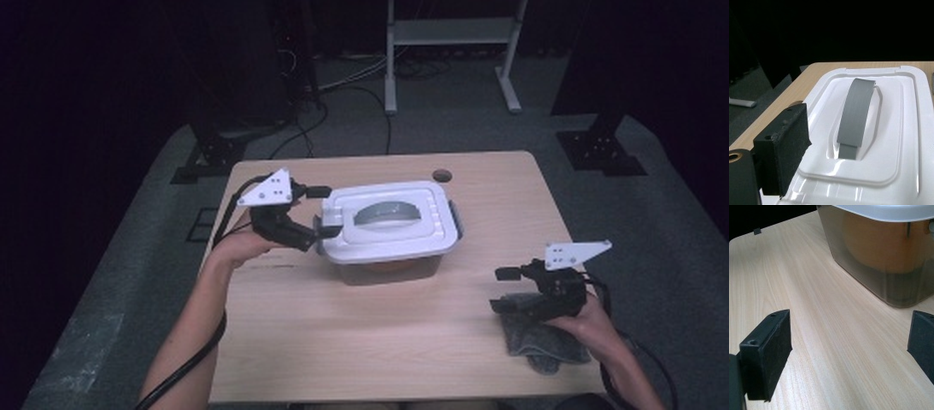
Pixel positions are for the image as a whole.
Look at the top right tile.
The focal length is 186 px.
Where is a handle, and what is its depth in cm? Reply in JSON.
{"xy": [856, 106], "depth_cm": 18.4}
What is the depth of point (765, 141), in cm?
6.4
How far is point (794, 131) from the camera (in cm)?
8.1
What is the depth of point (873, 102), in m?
0.234
